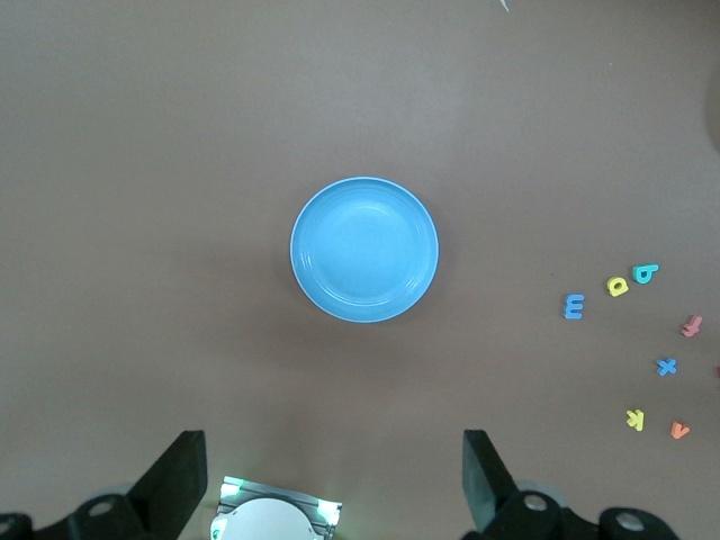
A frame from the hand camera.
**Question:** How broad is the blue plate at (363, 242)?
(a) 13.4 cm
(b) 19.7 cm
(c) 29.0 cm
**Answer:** b

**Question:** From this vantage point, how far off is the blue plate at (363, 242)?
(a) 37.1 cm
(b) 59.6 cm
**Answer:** b

